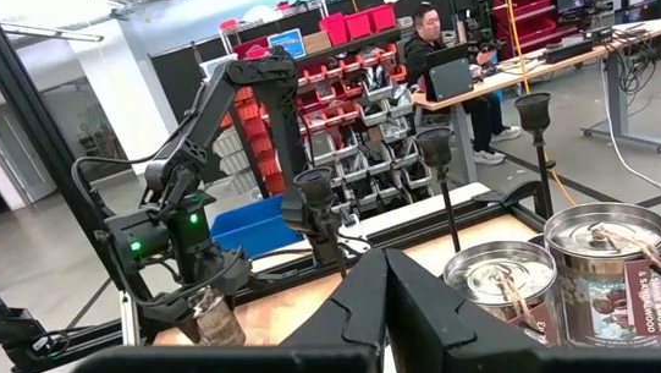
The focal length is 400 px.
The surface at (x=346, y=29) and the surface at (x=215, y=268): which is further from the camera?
Farther: the surface at (x=346, y=29)
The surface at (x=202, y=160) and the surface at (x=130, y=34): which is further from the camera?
Farther: the surface at (x=130, y=34)
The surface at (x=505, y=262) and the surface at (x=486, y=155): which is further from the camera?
Farther: the surface at (x=486, y=155)
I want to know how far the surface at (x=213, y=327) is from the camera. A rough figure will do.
I'd estimate 603 mm.
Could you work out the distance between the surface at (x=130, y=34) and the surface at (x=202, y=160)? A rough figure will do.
approx 4790 mm
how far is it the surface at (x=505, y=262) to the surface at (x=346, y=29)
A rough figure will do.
It comes to 2098 mm.
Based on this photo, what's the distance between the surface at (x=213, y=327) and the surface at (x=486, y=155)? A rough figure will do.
3081 mm or so.
